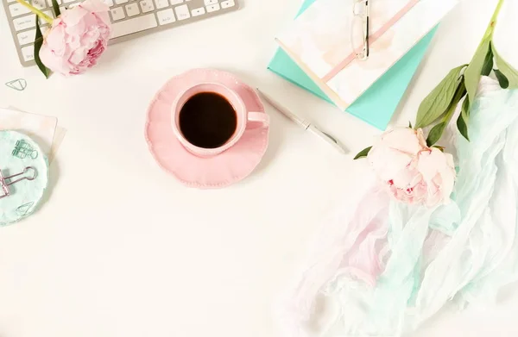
| camera range to the pink coffee cup | 91.5 cm |
| camera range to the pink saucer | 94.0 cm |
| camera range to the silver pen | 95.6 cm |
| camera range to the green leaf at pixel (476, 68) | 91.5 cm |
